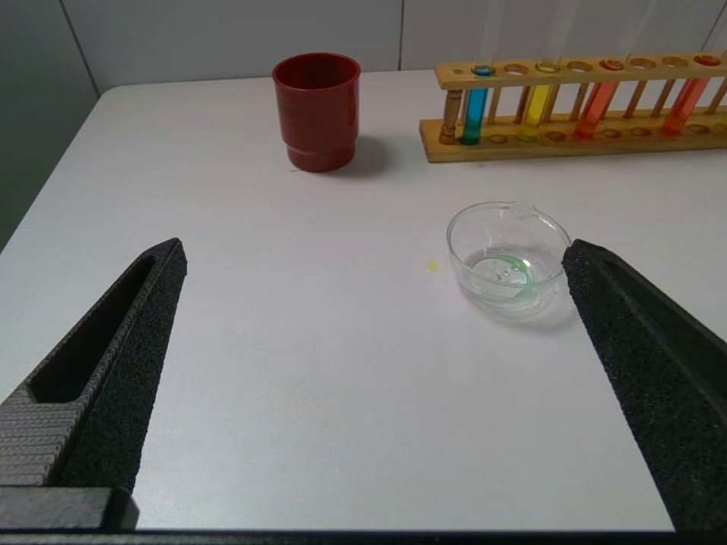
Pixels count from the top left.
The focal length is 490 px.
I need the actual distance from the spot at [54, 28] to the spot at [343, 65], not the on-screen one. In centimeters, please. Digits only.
39.2

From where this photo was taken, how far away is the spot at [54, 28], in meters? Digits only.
0.575

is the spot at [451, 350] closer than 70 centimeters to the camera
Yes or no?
Yes.

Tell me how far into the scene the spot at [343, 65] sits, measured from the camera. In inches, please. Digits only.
18.4

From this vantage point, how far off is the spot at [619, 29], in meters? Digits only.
0.636

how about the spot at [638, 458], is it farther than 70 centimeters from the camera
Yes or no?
No.

